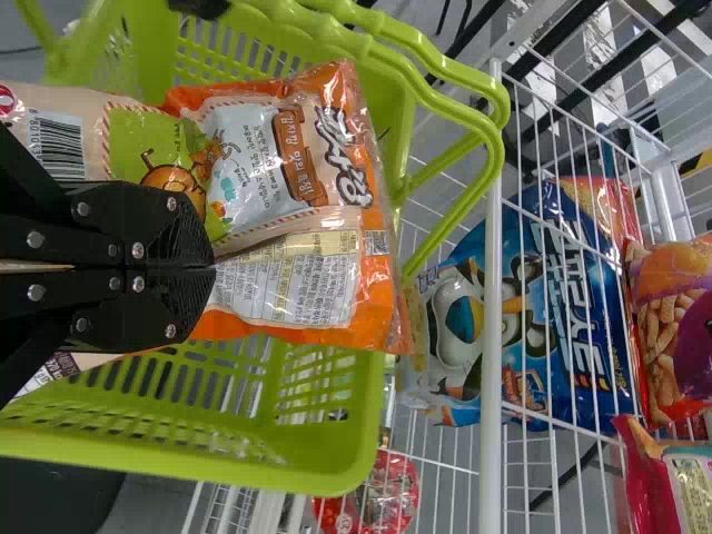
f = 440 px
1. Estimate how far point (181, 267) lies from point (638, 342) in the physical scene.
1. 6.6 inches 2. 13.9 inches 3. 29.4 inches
2
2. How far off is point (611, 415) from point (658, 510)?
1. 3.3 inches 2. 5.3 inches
2
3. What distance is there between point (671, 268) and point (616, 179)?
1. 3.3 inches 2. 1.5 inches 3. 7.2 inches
3
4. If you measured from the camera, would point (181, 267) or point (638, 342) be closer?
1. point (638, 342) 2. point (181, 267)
2
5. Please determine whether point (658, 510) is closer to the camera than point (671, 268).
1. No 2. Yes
2
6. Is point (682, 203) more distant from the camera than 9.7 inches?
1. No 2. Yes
2
